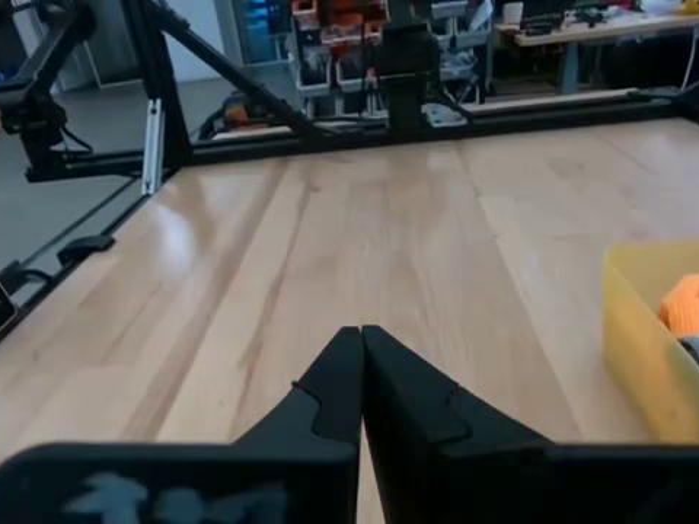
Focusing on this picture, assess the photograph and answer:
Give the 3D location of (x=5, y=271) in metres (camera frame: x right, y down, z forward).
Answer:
(-0.300, 0.008, 0.385)

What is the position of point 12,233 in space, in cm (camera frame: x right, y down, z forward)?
(-183.1, -15.4, 240.8)

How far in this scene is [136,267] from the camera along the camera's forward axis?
0.45 metres

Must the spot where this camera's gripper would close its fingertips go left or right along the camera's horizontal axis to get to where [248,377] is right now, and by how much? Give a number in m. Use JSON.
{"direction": "left", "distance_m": 0.069}

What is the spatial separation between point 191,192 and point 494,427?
608mm

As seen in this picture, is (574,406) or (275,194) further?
(275,194)

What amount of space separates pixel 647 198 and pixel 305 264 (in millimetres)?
331

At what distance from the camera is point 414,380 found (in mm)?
78

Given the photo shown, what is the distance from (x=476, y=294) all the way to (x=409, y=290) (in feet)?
0.16

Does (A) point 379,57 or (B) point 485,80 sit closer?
(A) point 379,57

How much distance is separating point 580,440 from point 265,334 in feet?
0.68

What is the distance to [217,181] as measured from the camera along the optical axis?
2.111 ft

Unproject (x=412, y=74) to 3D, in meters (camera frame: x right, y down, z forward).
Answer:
(0.086, -0.258, 0.661)

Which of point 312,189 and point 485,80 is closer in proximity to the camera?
point 312,189

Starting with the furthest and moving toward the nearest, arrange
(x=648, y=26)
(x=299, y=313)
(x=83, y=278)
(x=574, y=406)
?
(x=648, y=26), (x=83, y=278), (x=299, y=313), (x=574, y=406)

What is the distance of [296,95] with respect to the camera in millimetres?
2133

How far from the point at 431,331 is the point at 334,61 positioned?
1.93m

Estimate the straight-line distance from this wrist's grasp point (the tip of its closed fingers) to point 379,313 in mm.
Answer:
248

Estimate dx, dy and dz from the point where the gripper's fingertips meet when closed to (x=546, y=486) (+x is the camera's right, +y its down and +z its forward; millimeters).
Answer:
(14, -2, -73)

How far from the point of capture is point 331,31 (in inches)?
79.44

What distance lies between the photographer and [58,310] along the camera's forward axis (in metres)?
0.40

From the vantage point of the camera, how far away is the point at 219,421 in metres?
0.28

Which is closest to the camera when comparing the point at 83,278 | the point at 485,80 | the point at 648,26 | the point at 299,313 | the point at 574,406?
the point at 574,406

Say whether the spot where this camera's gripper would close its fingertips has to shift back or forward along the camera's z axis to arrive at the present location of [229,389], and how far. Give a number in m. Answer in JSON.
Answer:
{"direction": "forward", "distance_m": 0.190}

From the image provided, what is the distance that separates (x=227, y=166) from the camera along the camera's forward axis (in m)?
0.70

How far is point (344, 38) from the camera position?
200.7cm

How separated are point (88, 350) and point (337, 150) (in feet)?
1.50
